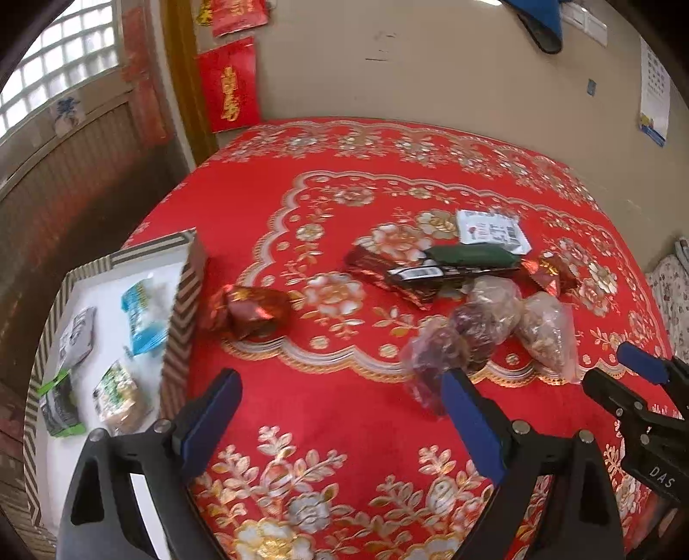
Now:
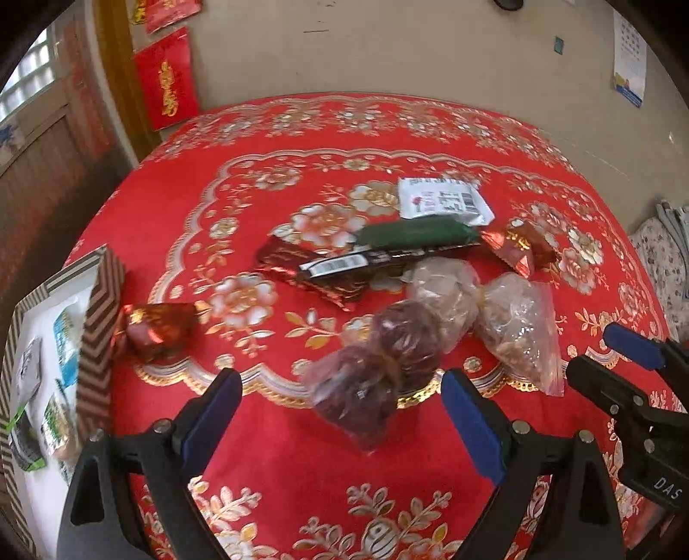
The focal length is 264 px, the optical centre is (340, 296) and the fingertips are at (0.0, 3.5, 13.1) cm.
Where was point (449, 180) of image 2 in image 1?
[496, 214]
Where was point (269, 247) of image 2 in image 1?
[356, 254]
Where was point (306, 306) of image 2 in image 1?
[390, 304]
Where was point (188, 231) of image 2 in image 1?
[273, 230]
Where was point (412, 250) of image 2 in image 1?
[473, 268]
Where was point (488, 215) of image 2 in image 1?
[526, 246]
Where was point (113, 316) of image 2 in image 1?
[198, 294]
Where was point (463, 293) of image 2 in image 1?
[510, 302]
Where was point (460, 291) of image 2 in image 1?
[508, 300]
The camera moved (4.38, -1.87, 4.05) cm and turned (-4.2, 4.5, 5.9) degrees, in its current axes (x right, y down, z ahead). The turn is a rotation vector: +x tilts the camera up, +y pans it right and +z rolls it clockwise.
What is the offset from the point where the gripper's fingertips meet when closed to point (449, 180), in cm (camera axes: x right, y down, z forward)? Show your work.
Same point in image 1: (496, 214)
Lens distortion: too large to triangulate
Estimated depth ≈ 21.5 cm
Right of the camera ≈ 10.2 cm
Down from the camera ≈ -10.9 cm
Offset = (right, down, depth) - fingertips = (10.2, -10.9, 21.5) - (0.0, 3.5, 13.1) = (10.2, -14.4, 8.4) cm
Would closing now pinch that exact spot? no
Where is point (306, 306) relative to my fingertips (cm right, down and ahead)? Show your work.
Same point in image 1: (390, 304)
Lens distortion: small
With the camera's turn undone = (390, 304) rotated by (4.2, -4.5, -5.9) degrees = (368, 281)
Shift in x = 368 - 306 = 62 px
Pixels from centre = 368 - 340 = 28 px
Depth = (focal length · move right - pixels from centre · move ahead) / shift = (264 · 4.38 - 28 · 4.05) / 62 = (1156.32 - 113.4) / 62 = 1042.92 / 62 = 16.8 cm
Right of the camera = (x - centre x) · depth / focal length = (306 - 340) · 16.8 / 264 = -2.2 cm
Down from the camera = (y - centre y) · depth / focal length = (306 - 296) · 16.8 / 264 = 0.6 cm
Offset = (right, down, depth) - fingertips = (-2.2, 0.6, 16.8) - (0.0, 3.5, 13.1) = (-2.2, -2.9, 3.7) cm
Would closing now pinch that exact spot? no
